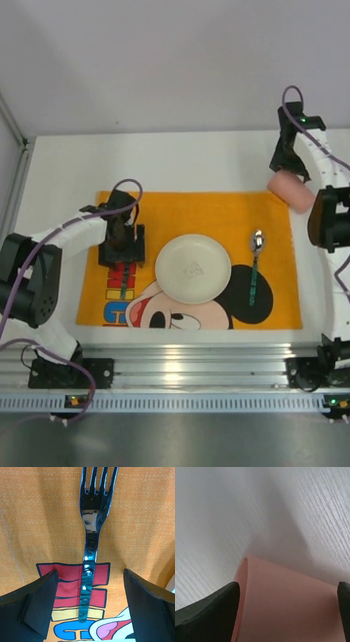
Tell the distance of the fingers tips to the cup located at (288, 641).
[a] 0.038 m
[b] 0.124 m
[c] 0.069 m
[a] 0.038 m

